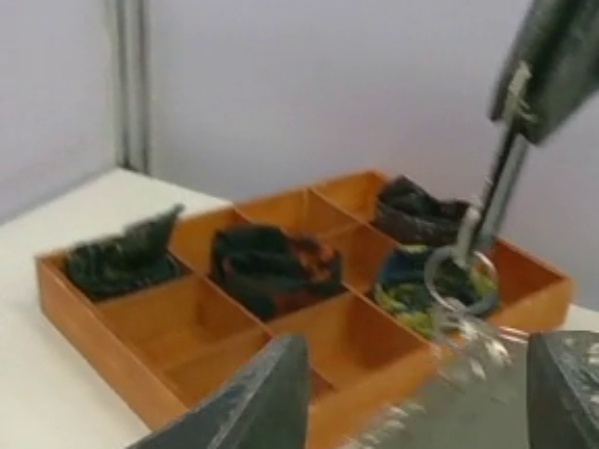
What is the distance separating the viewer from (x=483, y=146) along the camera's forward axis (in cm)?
77.3

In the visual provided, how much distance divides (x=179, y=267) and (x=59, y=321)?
0.313 ft

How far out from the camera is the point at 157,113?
946 millimetres

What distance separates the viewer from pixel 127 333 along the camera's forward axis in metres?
0.609

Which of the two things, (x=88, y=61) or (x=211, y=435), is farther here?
(x=88, y=61)

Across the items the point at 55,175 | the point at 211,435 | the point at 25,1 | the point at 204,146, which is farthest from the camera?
the point at 204,146

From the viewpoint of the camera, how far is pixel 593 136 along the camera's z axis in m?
0.717

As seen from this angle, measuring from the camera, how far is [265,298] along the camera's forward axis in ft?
1.953

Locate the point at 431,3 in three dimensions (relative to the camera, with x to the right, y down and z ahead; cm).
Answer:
(12.2, -20.4, 74.3)

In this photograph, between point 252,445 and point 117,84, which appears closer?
point 252,445

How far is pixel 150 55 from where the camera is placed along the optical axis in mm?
917

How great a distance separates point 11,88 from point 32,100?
3.1cm

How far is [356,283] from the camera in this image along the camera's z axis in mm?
708

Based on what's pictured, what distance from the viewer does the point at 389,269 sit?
635 millimetres

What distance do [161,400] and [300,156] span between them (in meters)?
0.406

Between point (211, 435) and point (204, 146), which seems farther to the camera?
point (204, 146)

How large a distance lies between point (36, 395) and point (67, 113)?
37.7 centimetres

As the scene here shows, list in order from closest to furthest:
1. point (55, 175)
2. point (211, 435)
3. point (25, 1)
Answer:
point (211, 435)
point (25, 1)
point (55, 175)

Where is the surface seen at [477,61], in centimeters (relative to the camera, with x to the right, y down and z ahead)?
(16.5, -15.2, 74.4)

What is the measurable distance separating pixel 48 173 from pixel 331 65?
1.010ft

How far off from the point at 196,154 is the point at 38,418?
0.439 m

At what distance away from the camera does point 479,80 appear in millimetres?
750

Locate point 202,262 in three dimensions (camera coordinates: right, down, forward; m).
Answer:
(-0.078, 0.033, 0.700)
